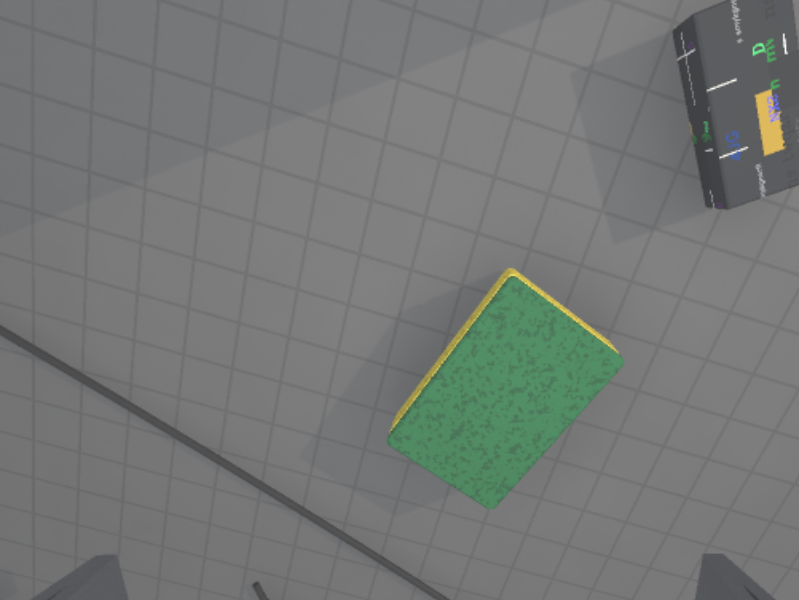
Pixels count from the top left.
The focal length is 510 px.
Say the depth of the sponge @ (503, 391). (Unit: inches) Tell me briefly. The sponge @ (503, 391) sits about 8.3 inches away.
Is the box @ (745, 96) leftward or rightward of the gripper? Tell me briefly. From what I can see, right.
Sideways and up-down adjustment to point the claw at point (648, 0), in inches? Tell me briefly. Shift 3.1 inches to the right and 5.4 inches up.
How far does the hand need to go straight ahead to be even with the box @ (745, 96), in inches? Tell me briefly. 4.7 inches ahead.
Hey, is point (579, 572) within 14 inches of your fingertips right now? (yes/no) Yes
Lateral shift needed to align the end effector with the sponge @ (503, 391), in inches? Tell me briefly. From here, 1.0 inches to the right.
